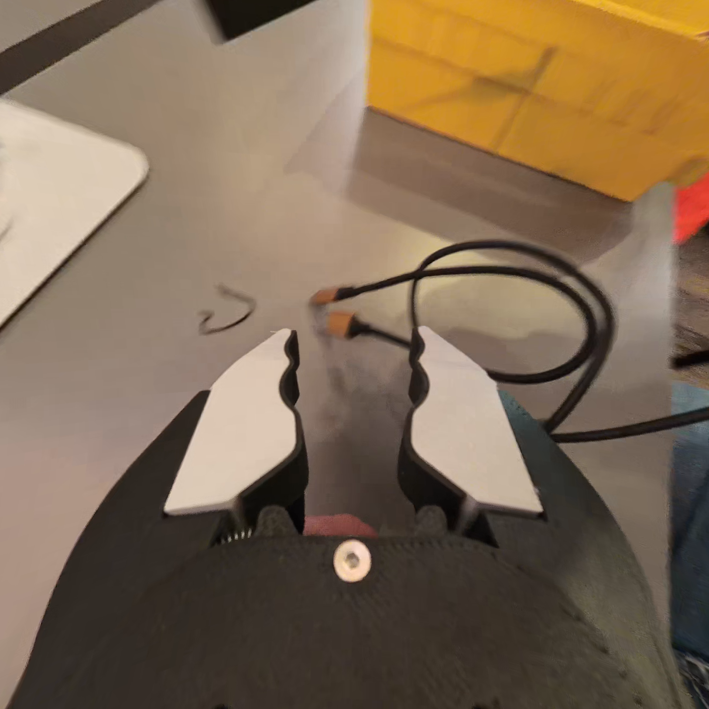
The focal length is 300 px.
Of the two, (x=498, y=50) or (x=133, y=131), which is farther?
(x=133, y=131)

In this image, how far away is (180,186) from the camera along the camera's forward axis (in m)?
0.231

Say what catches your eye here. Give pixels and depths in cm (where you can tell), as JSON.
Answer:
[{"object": "grey table", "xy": [230, 215], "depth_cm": 22.6}, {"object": "looped black cable", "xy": [591, 326]}]

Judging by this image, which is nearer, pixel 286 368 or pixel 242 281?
pixel 286 368

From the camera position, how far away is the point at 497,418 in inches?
3.17

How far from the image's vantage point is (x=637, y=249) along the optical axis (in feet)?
0.827

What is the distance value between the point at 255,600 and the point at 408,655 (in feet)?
0.075

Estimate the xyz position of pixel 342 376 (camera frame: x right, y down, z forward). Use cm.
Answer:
(-0.7, 1.4, 18.8)

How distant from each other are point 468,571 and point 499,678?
0.039 ft

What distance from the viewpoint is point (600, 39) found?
190 mm

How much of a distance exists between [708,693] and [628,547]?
0.245 meters

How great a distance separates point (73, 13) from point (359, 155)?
0.335 meters

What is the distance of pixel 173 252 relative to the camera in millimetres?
209

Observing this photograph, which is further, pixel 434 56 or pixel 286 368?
pixel 434 56

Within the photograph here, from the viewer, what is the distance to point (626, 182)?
0.254m

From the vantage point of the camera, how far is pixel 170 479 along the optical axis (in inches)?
2.59

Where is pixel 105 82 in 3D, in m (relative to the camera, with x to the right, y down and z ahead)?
(-0.223, -0.245, 0.267)

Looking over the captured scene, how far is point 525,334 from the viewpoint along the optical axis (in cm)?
21.1
